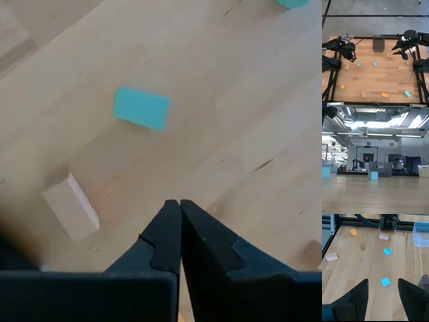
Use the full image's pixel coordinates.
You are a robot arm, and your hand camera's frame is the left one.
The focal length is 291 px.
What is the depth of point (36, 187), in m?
0.298
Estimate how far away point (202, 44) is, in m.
0.295
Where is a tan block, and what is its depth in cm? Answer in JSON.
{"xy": [72, 208], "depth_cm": 28.5}
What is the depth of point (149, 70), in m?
0.291
